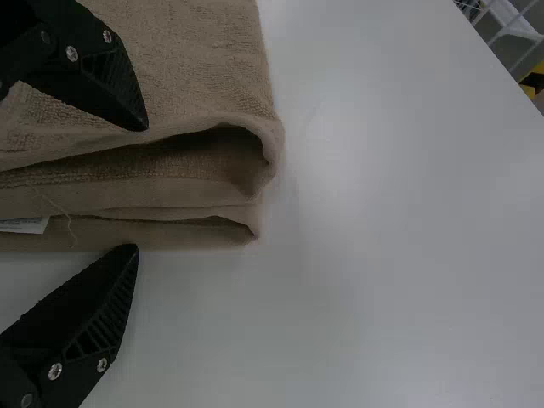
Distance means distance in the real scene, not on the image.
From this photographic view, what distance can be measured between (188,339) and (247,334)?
30mm

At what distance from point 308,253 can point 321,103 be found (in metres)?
0.15

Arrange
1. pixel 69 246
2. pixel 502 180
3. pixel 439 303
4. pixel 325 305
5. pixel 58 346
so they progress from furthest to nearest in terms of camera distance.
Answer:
pixel 502 180 > pixel 439 303 > pixel 325 305 > pixel 69 246 > pixel 58 346

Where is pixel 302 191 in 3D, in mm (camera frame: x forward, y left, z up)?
(234, -18, 7)

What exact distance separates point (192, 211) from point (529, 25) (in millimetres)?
2277

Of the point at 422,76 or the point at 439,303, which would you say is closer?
the point at 439,303

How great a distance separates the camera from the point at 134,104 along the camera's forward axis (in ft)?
0.49

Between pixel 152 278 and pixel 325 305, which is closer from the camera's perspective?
pixel 152 278

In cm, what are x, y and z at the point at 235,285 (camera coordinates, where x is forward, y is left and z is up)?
(18.3, 2.2, -4.6)

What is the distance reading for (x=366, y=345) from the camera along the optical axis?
19.0 cm

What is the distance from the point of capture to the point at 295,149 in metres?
0.25

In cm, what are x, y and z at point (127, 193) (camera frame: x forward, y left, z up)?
(16.6, 7.4, 0.4)

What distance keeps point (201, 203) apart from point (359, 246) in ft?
0.36

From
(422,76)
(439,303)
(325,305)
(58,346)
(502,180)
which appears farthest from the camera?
(422,76)

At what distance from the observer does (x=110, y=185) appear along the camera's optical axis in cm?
16.4

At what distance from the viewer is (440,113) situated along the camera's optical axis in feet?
1.15

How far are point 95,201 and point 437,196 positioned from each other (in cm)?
25.2

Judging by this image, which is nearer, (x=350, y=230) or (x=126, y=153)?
(x=126, y=153)

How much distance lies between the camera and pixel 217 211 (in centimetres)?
18.6

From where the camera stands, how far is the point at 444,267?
0.793ft

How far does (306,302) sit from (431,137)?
0.725 ft

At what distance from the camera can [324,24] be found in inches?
14.48

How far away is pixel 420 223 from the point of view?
0.839 feet
